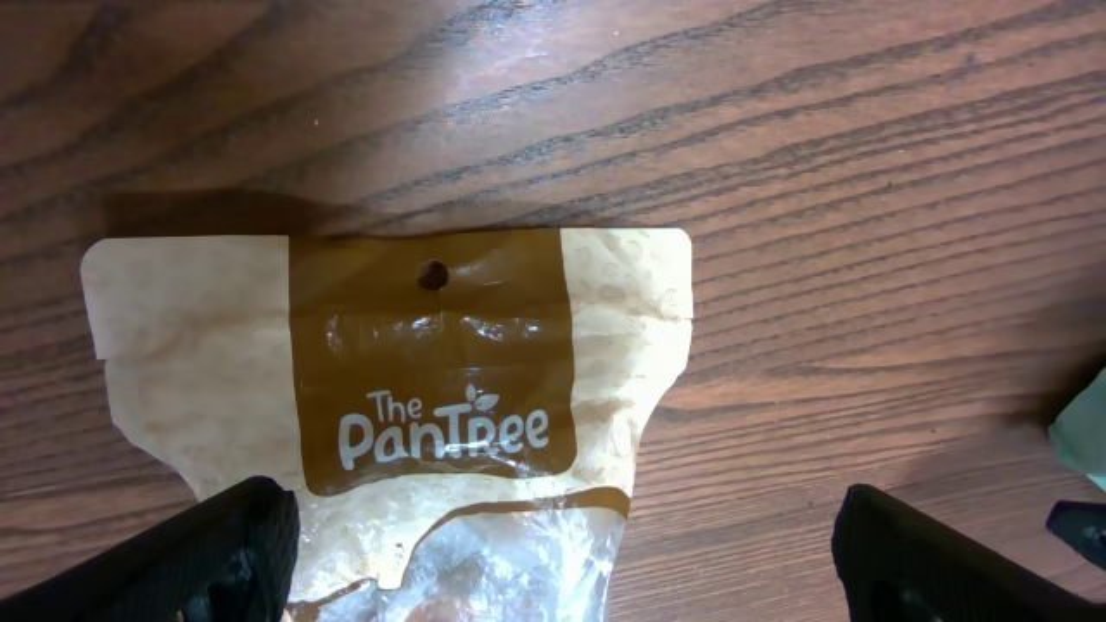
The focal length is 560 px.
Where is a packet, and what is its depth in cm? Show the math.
Pixel: (427, 377)
Edge pixels: (118, 425), (643, 425)
Size in the image = 643 - 118 = 525 px
Physical size ≈ 13.8 cm
Distance = focal length · physical size / size in the image = 560 · 13.8 / 525 = 14.7 cm
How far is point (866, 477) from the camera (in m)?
0.240
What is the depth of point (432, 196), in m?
0.149
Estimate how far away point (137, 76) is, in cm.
12.4
